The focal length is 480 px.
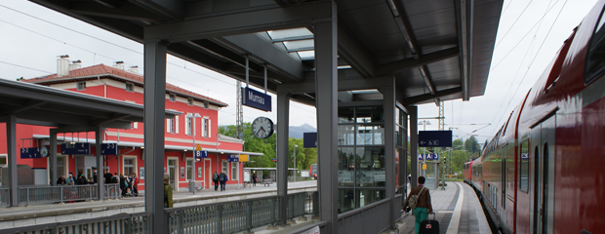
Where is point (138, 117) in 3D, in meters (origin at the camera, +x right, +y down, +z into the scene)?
(-7.06, 0.02, 20.62)

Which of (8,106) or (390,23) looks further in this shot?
(8,106)

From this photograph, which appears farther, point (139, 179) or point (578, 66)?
point (139, 179)

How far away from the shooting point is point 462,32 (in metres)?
9.15

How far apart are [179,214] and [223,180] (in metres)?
27.4

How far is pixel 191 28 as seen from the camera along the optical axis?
824cm

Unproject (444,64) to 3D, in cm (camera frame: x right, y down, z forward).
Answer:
(406, -149, 1376)

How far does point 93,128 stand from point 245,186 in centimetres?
2488

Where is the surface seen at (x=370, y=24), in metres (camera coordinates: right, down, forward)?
(1.39, -1.89, 9.84)

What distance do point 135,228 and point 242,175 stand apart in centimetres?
4132

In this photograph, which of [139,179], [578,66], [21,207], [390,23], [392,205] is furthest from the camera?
[139,179]

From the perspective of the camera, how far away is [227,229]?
34.2ft

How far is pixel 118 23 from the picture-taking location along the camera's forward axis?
8.50 m

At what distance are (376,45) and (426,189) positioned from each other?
3.82 m

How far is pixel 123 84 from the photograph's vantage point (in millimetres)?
32531

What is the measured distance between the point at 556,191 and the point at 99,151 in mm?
21707

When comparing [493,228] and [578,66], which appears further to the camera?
[493,228]

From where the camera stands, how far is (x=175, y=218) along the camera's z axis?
8312 millimetres

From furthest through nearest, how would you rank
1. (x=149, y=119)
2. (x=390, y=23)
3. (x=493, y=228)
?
(x=493, y=228) → (x=390, y=23) → (x=149, y=119)

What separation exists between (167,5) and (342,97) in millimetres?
10360

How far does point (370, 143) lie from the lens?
48.3ft

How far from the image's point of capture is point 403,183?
17.0 meters

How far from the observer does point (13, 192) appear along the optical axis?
18484 millimetres
